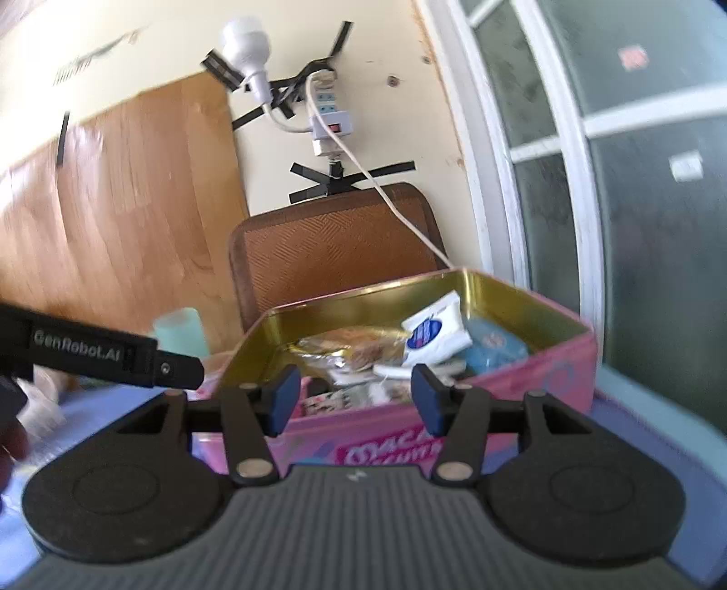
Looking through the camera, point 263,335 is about 0.425 m away.
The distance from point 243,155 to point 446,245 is 0.403 m.
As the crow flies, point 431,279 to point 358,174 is 0.229 m.
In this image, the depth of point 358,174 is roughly 0.564 m.
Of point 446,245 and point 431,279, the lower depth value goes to point 431,279.
